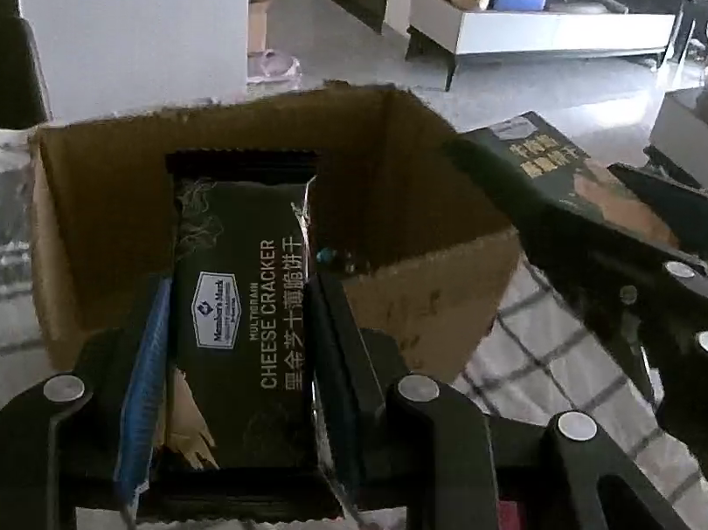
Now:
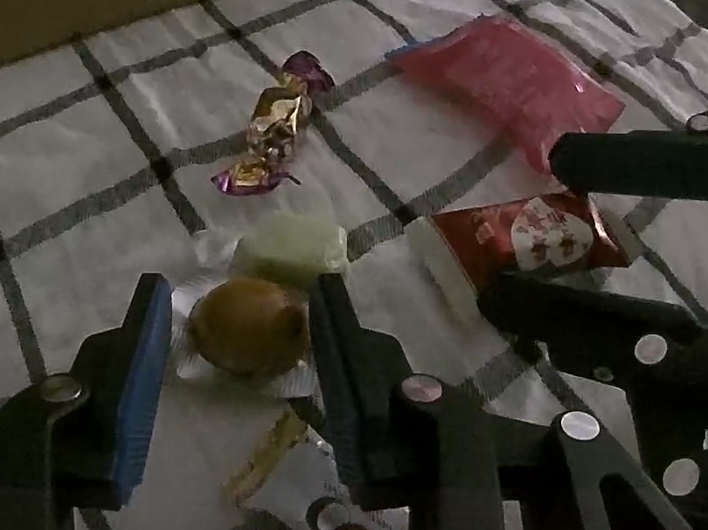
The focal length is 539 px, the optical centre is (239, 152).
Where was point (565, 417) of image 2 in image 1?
on the gripper
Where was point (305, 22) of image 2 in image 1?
hidden
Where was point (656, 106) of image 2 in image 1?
hidden
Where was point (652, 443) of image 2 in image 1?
on the gripper
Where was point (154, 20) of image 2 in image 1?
hidden
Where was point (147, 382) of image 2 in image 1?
on the gripper
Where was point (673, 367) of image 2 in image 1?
on the gripper
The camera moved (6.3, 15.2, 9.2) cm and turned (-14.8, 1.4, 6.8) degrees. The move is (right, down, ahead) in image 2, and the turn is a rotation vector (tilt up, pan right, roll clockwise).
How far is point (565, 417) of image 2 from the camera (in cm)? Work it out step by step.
In image 1: it moves with the camera, so can't triangulate
Depth ≈ 6.3 cm
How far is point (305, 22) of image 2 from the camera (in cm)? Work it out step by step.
In image 1: hidden, so can't triangulate
Depth ≈ 21.7 cm
